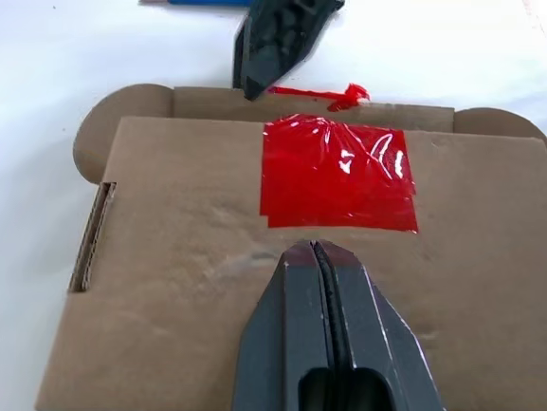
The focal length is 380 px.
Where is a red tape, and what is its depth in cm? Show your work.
Position in the image: (338, 175)
Opposite edges: (262, 170), (411, 175)
Size in pixels = √((411 − 262)² + (175 − 170)²) = 149 px
Physical size ≈ 4.8 cm
Distance from the camera = focal length × physical size / size in pixels = 380 × 4.8 / 149 = 12.2 cm
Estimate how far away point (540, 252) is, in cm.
11.0
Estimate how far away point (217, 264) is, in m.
0.099
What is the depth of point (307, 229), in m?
0.108
